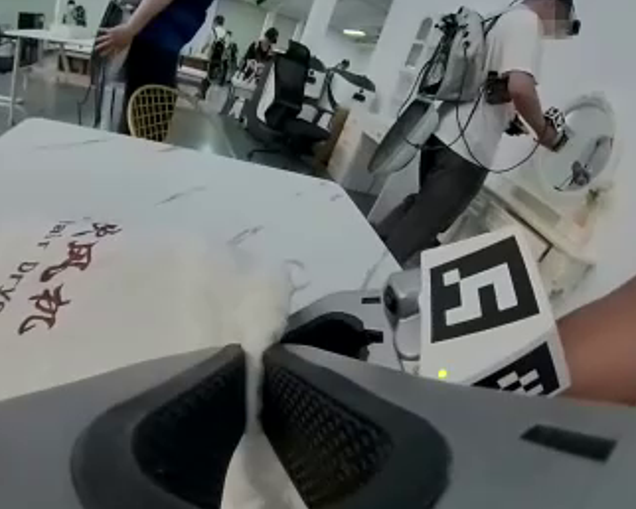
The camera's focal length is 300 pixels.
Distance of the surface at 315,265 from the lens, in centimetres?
43.2 cm.
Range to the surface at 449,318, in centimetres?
15.3 cm.
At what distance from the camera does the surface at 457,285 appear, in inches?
6.4 in.
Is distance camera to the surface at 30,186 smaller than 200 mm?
No.
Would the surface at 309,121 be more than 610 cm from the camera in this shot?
No.
